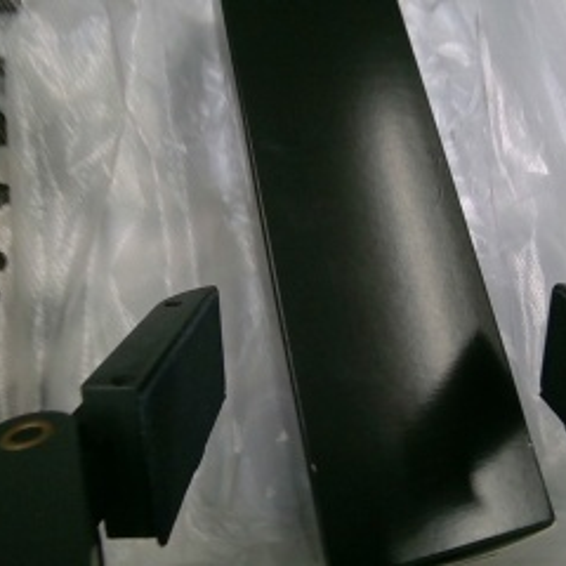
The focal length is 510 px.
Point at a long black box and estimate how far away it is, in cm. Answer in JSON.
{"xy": [373, 272], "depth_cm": 11.6}
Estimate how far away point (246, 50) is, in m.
0.128
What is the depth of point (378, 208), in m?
0.121
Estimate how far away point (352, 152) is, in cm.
12.4
